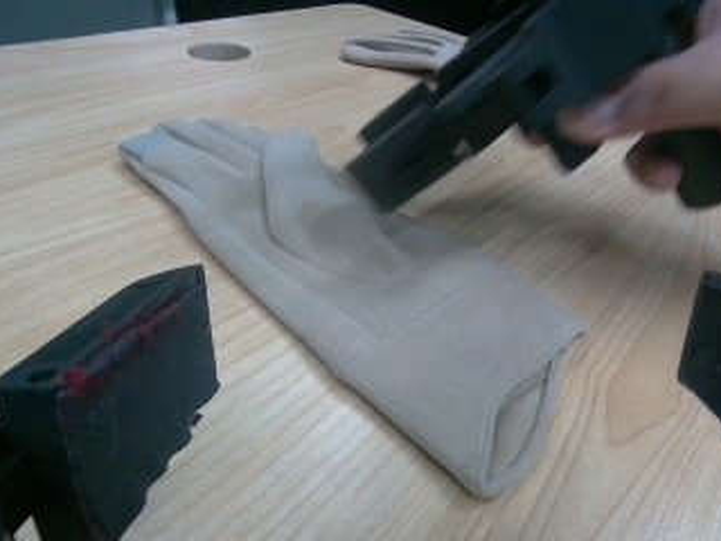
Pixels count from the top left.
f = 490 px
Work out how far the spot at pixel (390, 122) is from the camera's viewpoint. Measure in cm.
21.7
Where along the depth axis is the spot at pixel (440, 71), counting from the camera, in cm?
21.1
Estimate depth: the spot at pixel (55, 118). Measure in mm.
301
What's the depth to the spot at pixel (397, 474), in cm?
14.0
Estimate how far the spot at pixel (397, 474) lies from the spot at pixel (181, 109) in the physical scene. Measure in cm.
27.5
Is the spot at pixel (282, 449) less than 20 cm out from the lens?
yes
